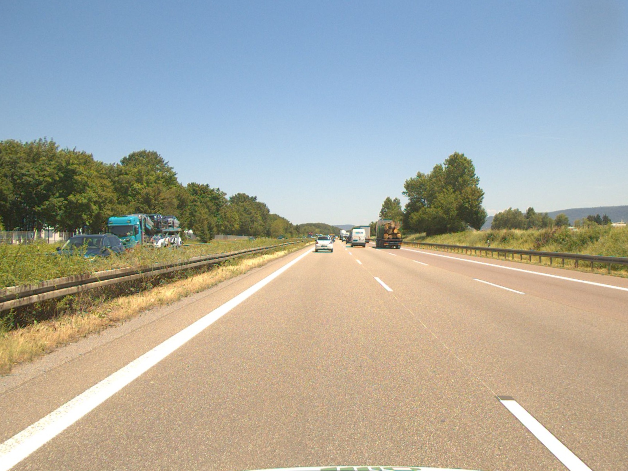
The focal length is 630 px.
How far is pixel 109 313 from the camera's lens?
1226cm

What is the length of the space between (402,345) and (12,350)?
5053 millimetres

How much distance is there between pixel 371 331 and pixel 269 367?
317cm

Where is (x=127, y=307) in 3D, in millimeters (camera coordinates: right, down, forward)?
(-3782, 1389, 13055)

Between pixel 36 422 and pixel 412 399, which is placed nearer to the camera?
pixel 36 422

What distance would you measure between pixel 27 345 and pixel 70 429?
3655 millimetres

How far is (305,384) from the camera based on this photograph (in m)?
6.55

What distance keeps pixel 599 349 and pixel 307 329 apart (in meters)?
4.40

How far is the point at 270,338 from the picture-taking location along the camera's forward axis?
31.5 ft

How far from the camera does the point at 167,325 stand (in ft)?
35.3

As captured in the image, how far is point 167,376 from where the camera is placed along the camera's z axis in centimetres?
697

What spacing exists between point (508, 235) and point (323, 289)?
4449cm

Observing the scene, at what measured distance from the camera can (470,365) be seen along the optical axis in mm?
7559

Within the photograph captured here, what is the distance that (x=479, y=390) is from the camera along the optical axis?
6250 mm

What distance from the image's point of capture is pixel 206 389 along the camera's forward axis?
6.35 meters

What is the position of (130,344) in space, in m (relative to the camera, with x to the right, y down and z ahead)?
(-2.57, 1.46, 9.01)

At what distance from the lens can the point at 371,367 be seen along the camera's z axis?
744 centimetres

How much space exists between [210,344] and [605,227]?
3767cm

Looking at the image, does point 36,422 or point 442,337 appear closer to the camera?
point 36,422

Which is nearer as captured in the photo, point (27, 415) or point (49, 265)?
point (27, 415)

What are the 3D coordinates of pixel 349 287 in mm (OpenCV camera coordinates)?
(1050, 1477, 18739)

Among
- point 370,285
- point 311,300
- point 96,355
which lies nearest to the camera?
point 96,355

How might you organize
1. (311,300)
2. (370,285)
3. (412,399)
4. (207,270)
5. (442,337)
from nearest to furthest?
(412,399)
(442,337)
(311,300)
(370,285)
(207,270)
